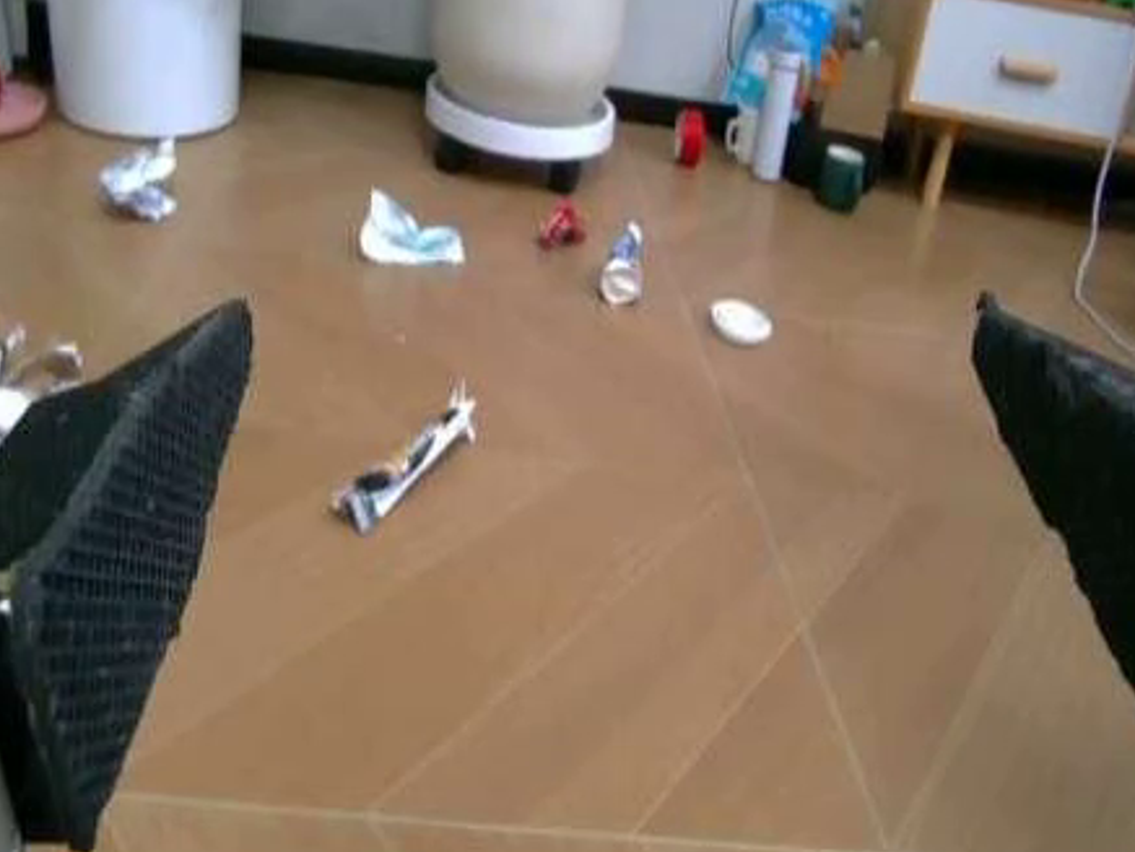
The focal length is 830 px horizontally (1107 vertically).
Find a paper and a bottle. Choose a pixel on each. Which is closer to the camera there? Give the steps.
Paper: at (393, 242), depth ~ 132.6 cm
Bottle: at (785, 63), depth ~ 181.8 cm
Comparison: 132.6 < 181.8
Closer to the camera: paper
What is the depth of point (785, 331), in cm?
132.4
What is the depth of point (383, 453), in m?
0.95
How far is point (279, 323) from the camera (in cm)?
113.8
